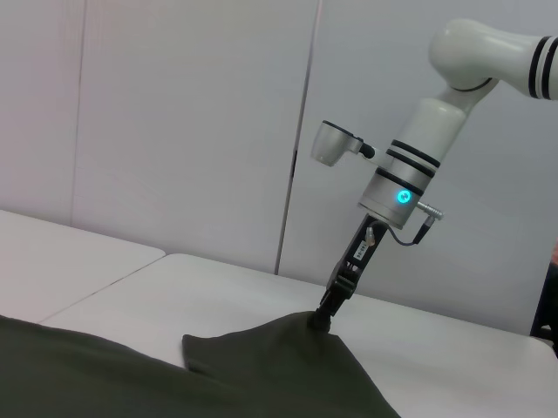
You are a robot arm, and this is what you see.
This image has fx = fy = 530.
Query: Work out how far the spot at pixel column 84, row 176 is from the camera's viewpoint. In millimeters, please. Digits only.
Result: 911
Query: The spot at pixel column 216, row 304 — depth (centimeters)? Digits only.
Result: 70.4
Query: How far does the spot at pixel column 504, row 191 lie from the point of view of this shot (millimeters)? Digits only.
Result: 751
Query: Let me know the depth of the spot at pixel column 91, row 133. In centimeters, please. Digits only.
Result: 89.1
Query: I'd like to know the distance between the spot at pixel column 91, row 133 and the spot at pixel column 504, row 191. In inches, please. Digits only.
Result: 25.5
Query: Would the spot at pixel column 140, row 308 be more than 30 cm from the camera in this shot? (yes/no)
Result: yes
